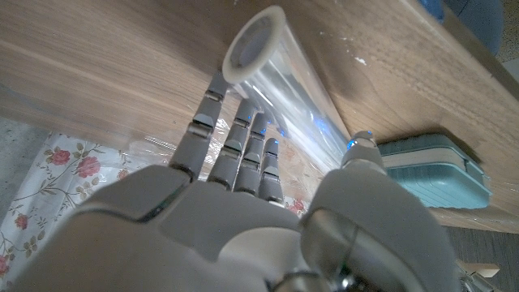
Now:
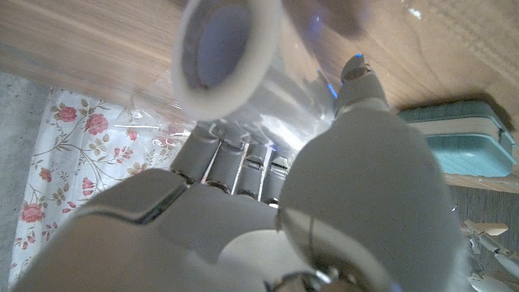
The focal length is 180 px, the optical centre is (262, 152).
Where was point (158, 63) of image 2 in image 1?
[153, 106]
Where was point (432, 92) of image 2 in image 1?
[397, 127]
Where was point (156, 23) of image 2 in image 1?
[152, 72]
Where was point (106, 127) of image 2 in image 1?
[97, 170]
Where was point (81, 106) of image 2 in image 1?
[76, 149]
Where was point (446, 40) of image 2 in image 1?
[392, 82]
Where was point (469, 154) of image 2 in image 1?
[440, 182]
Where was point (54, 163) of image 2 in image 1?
[34, 208]
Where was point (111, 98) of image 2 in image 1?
[107, 141]
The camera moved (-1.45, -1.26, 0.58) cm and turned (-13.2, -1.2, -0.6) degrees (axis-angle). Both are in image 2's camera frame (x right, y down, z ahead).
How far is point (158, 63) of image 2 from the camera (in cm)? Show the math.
Same point in image 1: (153, 106)
Lens distortion: small, but non-square pixels can throw off triangulation
Depth ~ 23.0 cm
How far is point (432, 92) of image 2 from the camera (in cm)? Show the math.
Same point in image 1: (397, 127)
Lens distortion: small
Corrected for the turn = (397, 127) rotated by (13.2, 1.2, 0.6) degrees = (412, 83)
Disparity in x = 412 - 432 = -20 px
Pixels from centre = 412 - 262 = 150 px
Depth = (focal length * move right - pixels from centre * move ahead) / disparity = (180 * (-1.45) - 150 * 0.58) / (-20) = (-261 - 87) / (-20) = -348 / (-20) = 17.4 cm
